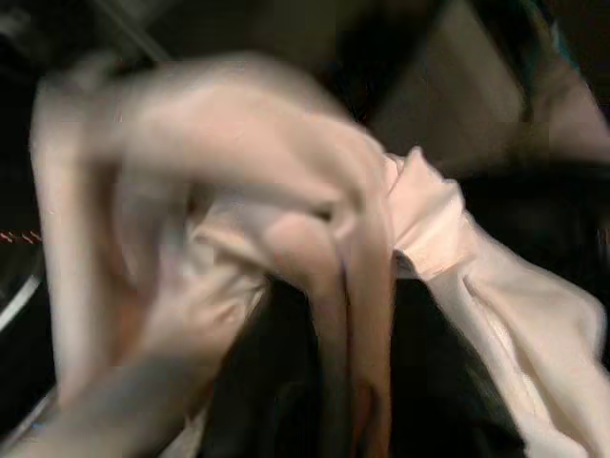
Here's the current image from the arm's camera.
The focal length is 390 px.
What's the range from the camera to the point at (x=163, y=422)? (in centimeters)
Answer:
7 cm
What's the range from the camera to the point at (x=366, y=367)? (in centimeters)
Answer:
6 cm
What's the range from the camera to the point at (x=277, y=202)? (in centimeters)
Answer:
7 cm
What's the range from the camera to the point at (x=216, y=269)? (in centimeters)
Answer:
8 cm
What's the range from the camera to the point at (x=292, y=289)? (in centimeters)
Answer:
7 cm
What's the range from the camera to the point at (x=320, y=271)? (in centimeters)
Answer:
7 cm
